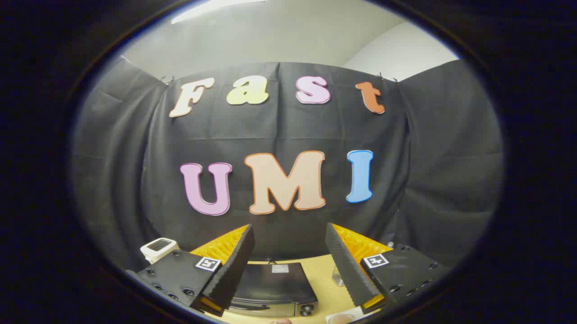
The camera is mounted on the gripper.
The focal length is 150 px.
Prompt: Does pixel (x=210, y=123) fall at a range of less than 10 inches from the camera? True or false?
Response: False

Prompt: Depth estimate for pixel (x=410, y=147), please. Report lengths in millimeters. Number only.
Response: 706

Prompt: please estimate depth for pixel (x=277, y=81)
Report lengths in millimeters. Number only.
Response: 660

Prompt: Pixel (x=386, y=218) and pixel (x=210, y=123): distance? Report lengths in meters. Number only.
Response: 1.169

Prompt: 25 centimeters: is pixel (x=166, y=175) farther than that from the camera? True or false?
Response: True

